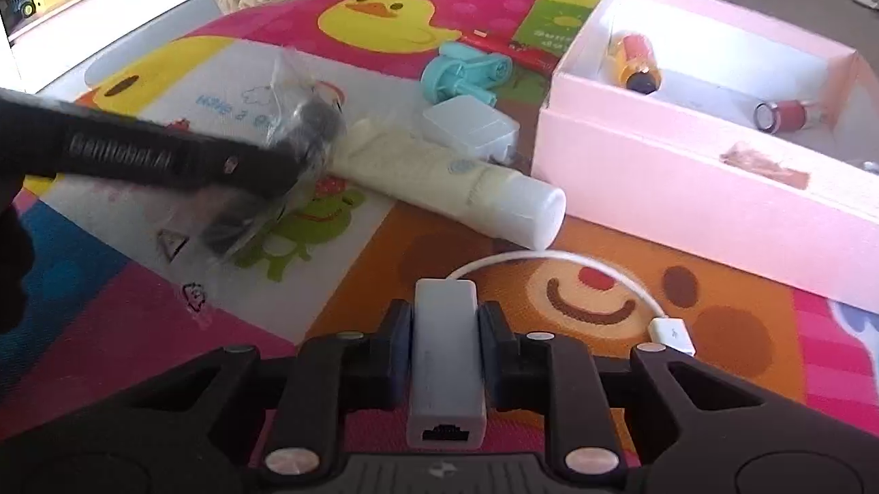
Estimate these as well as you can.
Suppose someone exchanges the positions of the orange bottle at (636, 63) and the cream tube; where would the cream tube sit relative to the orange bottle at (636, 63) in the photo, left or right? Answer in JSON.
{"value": "right"}
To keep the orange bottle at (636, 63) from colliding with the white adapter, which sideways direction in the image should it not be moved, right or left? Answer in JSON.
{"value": "left"}
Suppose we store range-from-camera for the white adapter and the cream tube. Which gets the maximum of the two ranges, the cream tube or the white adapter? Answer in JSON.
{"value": "the cream tube"}
